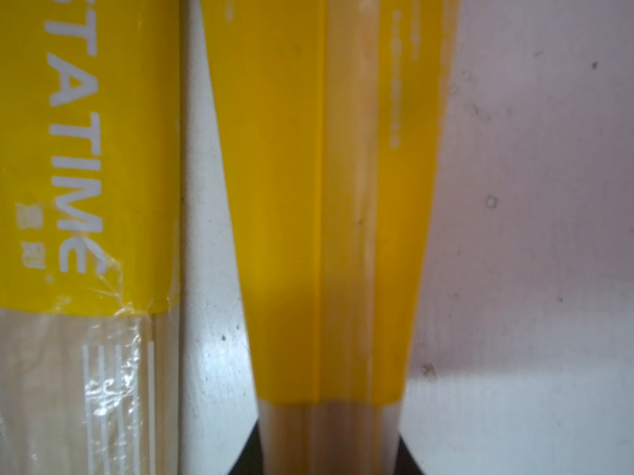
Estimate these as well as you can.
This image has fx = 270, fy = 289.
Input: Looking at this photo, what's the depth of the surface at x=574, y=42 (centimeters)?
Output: approx. 9.2 cm
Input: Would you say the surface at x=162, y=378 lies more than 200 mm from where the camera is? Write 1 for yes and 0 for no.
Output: 0
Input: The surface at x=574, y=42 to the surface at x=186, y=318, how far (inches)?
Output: approx. 7.1 in
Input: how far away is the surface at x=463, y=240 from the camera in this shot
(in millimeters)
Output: approx. 105 mm
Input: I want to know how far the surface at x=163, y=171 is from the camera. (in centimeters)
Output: approx. 9.9 cm
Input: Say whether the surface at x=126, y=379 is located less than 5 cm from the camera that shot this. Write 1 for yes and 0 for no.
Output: 0
